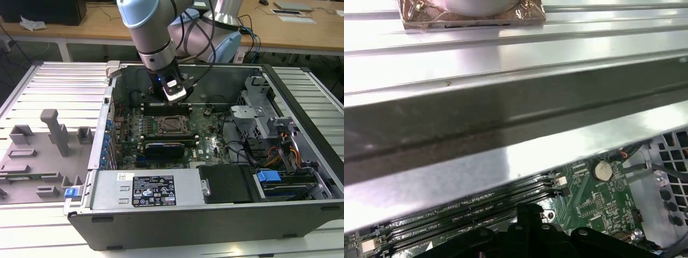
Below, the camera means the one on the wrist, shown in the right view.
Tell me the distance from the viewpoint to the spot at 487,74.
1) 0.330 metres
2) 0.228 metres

2) 0.228 metres

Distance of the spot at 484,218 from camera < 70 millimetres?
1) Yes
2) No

2) No

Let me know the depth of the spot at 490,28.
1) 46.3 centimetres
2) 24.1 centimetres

2) 24.1 centimetres

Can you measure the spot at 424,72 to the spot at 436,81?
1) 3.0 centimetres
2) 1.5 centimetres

2) 1.5 centimetres

